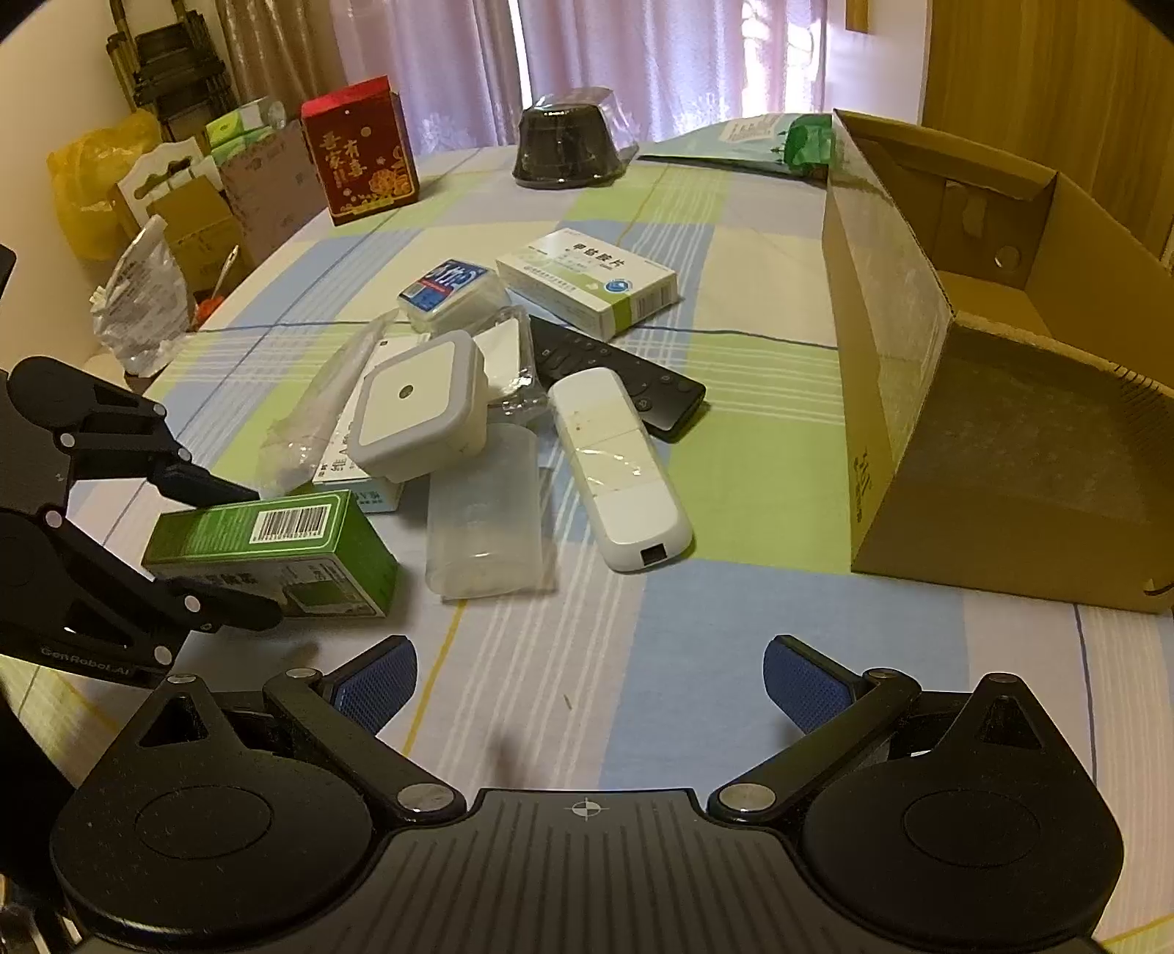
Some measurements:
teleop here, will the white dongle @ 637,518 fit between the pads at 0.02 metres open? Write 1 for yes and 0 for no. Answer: 0
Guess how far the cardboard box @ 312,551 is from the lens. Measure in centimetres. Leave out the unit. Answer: 18.7
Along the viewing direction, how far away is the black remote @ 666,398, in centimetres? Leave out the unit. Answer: 28.1
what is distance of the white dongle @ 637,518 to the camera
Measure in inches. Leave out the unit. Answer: 9.0
